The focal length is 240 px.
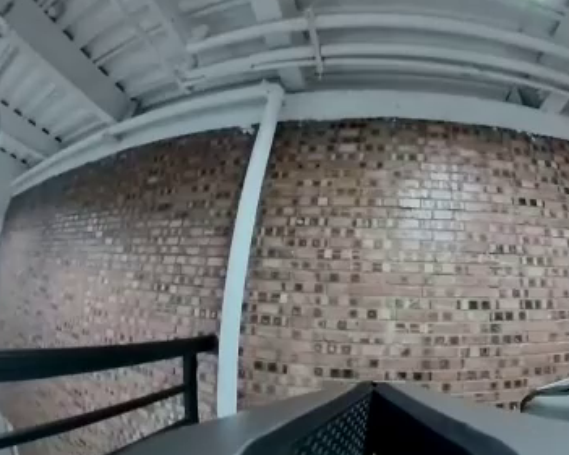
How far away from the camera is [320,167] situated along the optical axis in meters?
1.439

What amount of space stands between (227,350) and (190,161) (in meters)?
1.322

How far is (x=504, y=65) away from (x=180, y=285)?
2297 mm

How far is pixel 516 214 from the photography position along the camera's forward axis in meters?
0.944

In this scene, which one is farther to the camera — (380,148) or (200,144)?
(200,144)

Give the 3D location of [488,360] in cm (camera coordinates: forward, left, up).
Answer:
(77.3, -93.1, -63.0)

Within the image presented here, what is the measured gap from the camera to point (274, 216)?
4.680 ft

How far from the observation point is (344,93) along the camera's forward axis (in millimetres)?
1588

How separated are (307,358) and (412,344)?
1.721 feet

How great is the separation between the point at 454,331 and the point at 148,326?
1.794 metres

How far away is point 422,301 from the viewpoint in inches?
39.20

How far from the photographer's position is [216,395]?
1205mm

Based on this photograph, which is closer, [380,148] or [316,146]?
[380,148]

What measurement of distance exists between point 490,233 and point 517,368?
73.3cm

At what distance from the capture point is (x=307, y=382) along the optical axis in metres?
1.067

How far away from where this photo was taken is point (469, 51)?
1007 mm

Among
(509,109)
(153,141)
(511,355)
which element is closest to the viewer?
(511,355)

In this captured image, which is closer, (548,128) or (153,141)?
(548,128)

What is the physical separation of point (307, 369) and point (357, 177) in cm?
106.3

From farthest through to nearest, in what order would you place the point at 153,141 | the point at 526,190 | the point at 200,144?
the point at 153,141
the point at 200,144
the point at 526,190

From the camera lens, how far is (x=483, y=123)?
3.866 feet

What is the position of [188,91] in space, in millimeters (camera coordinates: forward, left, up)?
(1801, 744, 996)

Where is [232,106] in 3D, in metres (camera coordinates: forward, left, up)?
(1.815, 0.407, 0.880)
